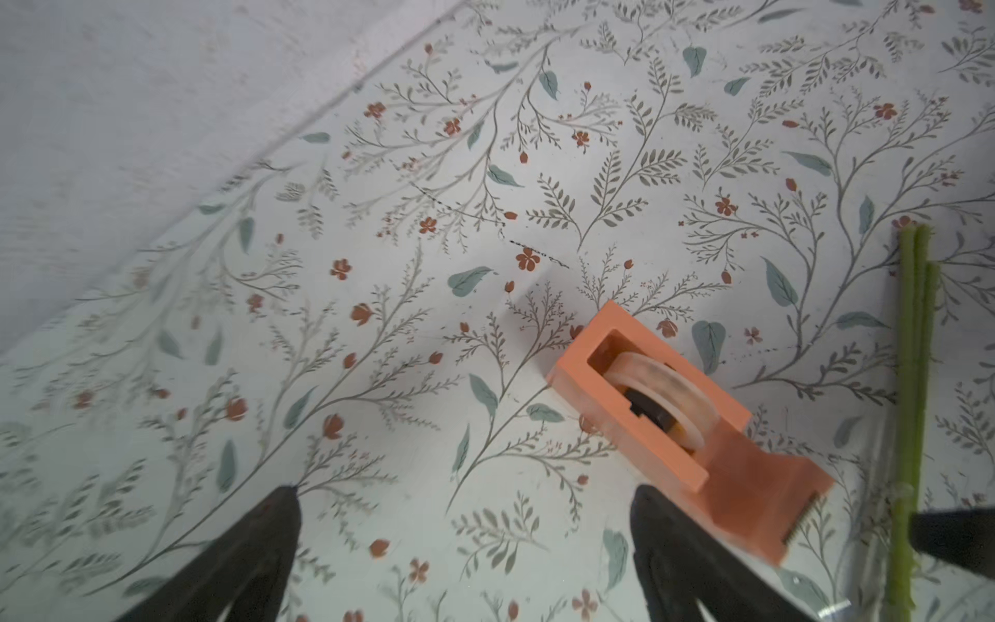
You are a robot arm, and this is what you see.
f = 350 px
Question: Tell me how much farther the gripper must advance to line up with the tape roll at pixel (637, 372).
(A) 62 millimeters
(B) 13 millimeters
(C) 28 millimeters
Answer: A

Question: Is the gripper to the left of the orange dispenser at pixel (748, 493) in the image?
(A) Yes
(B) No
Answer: A

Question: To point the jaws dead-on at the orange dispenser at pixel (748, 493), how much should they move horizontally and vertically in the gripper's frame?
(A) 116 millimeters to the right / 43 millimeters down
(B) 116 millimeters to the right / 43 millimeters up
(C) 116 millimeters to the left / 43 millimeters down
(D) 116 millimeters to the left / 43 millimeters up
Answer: A

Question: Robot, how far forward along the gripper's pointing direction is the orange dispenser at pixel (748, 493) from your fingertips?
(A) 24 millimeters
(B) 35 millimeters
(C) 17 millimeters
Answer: B

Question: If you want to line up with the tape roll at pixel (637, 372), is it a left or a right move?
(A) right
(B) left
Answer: A

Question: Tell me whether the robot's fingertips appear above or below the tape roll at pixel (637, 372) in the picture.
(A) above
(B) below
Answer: B

